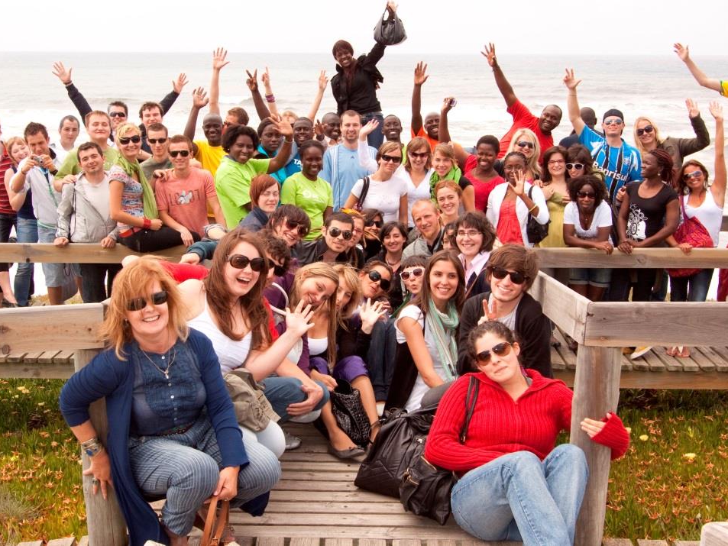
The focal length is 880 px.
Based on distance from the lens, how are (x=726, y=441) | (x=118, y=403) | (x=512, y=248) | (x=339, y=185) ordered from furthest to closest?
1. (x=339, y=185)
2. (x=726, y=441)
3. (x=512, y=248)
4. (x=118, y=403)

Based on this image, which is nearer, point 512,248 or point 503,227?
point 512,248

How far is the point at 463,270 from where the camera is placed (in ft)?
18.3

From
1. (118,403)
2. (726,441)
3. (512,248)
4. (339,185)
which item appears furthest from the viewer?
(339,185)

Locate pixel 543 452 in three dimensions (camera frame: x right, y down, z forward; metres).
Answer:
(0.89, 0.89, 4.39)

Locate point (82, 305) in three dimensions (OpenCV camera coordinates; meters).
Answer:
(-1.21, 0.14, 3.80)

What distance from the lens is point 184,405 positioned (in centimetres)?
400

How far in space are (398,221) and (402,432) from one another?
2575mm

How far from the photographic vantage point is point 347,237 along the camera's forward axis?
6.42 meters

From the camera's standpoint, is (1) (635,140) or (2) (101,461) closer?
(2) (101,461)

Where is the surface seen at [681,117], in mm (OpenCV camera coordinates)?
(17726, -8718, 49839)

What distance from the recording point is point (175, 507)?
12.7ft

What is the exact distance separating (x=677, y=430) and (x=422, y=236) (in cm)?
256

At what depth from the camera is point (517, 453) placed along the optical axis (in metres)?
4.04

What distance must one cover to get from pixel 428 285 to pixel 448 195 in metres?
1.61

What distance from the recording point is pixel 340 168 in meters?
8.26

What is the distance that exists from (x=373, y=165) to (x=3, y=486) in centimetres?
424

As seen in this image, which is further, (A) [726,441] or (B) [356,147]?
(B) [356,147]

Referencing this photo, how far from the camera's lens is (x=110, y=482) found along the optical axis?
3.99 metres

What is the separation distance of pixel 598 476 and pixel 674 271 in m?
3.42

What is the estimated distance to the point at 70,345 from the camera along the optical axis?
12.5 ft

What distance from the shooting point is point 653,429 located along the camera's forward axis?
22.9 feet

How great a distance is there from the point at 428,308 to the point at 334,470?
1167 mm
